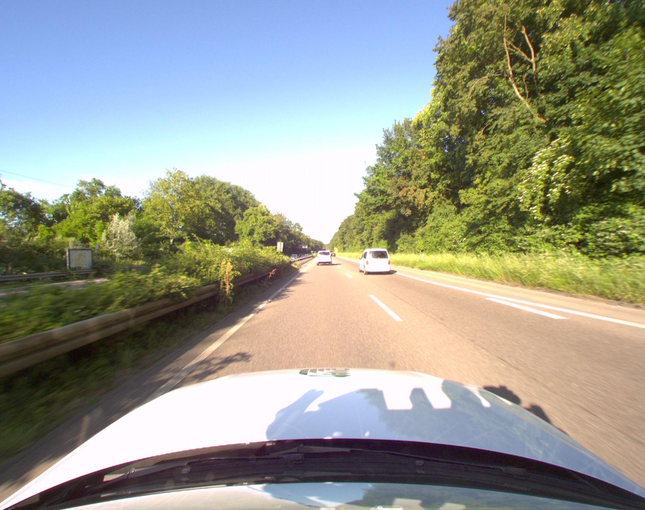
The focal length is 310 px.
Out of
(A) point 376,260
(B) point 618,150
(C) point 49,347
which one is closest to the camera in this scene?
(C) point 49,347

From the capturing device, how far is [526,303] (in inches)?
344

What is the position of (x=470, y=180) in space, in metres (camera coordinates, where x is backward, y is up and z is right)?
(-29.86, 7.17, 14.28)

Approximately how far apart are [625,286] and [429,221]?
24.8 m

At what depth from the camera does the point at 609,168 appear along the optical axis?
12.3 metres

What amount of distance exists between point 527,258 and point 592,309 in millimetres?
7714

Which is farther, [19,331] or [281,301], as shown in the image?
[281,301]

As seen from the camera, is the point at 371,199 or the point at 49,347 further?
the point at 371,199

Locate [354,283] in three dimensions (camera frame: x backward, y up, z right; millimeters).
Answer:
(-14695, -1342, 1526)

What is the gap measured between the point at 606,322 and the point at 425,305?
3.73 meters

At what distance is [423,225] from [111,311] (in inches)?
1471

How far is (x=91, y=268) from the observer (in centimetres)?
2529

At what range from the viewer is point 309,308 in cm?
830

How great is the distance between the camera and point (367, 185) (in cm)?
3728

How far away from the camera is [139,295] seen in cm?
478

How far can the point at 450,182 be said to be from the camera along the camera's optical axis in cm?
3123

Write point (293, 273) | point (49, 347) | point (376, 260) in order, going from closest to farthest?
point (49, 347) → point (376, 260) → point (293, 273)

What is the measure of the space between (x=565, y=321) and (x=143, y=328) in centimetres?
817

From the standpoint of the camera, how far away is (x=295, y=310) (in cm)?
808

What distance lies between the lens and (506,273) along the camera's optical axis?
14486 mm

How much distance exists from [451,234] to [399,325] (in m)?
23.3

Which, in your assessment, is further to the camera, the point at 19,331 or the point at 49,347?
the point at 49,347

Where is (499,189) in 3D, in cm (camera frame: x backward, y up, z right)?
(-1785, 371, 1021)
